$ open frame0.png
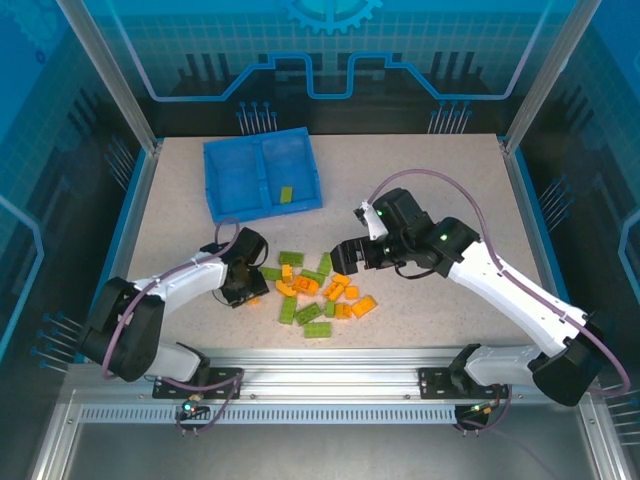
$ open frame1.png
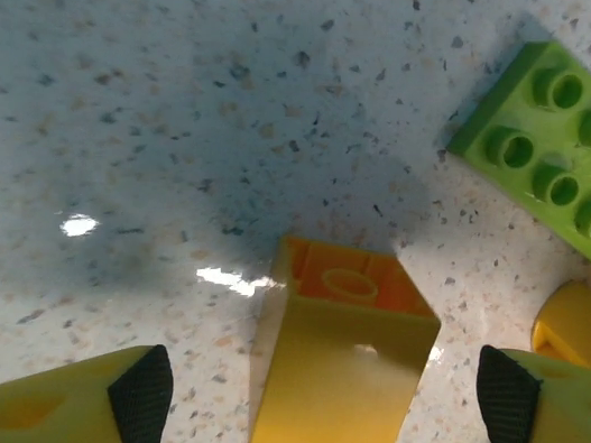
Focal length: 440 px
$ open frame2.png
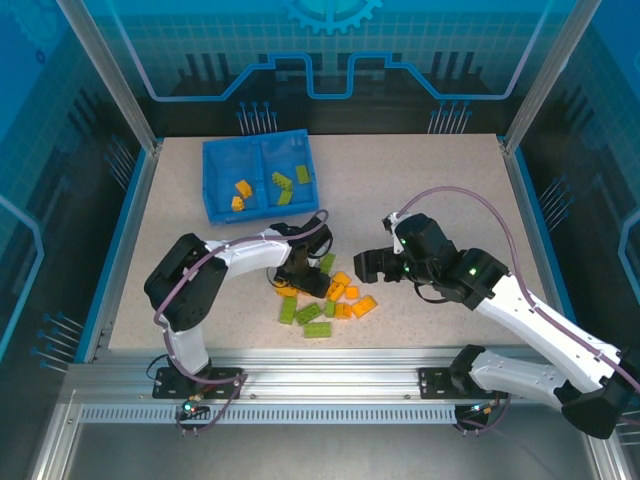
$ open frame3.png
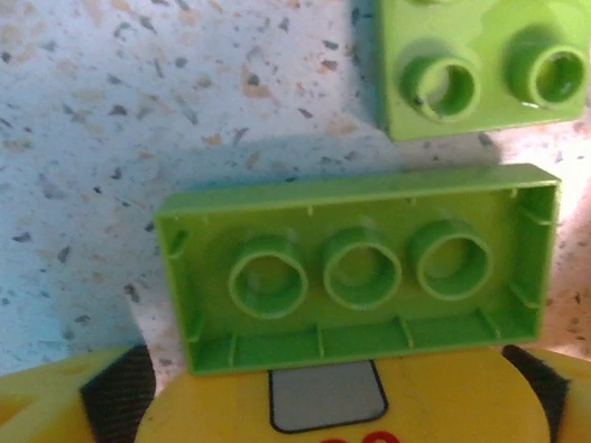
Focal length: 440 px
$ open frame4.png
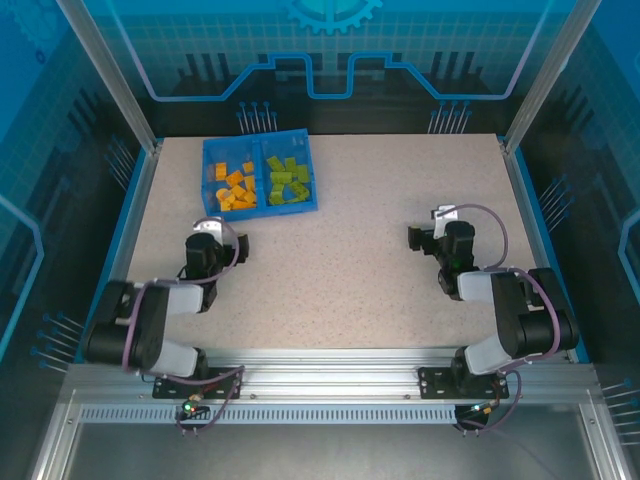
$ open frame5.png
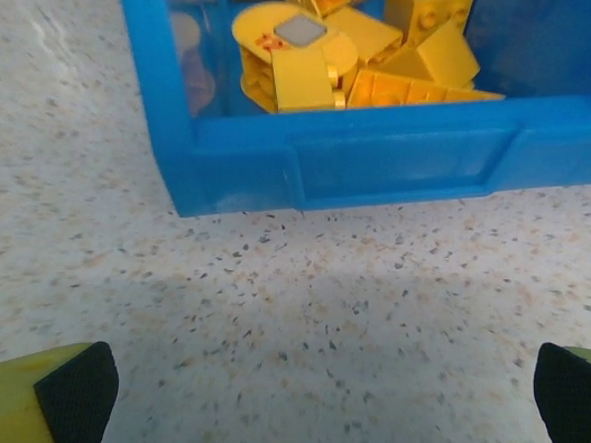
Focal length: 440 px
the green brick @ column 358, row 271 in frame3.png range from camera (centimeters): 7.7
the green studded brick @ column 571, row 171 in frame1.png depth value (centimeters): 10.0
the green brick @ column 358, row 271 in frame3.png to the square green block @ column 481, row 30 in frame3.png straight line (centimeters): 4.3
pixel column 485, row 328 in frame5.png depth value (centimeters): 15.2
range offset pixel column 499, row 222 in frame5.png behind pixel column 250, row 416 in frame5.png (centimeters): 3.6
